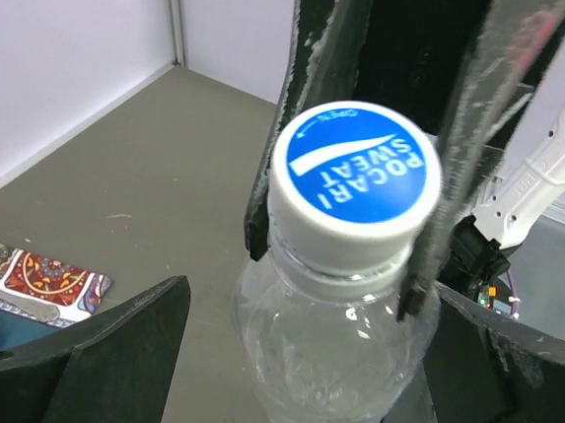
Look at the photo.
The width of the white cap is 3 centimeters.
